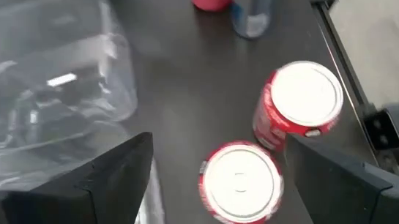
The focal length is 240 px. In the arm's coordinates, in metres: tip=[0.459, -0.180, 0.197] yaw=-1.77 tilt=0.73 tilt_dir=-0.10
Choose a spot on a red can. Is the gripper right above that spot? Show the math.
Red can: pixel (240, 182)
Spot straight below the gripper: (225, 161)
Error right in the image ~ 0.010 m
Error up in the image ~ -0.014 m
Image right, in the arm's axes = (cos(yaw), sin(yaw)) = (cos(-1.77), sin(-1.77)) = (-0.198, -0.980)
Image up, in the arm's axes = (-sin(yaw), cos(yaw)) = (0.980, -0.198)
Move = error right * image right + error up * image up = 0.010 * (-0.198, -0.980) + (-0.014) * (0.980, -0.198) = (-0.016, -0.007) m
Goal = tip + move = (0.459, -0.180) + (-0.016, -0.007) = (0.443, -0.187) m
Length of the move = sqrt((-0.016)**2 + (-0.007)**2) = 0.017 m
Lined up (within 0.02 m)? 0.017 < 0.02, so yes
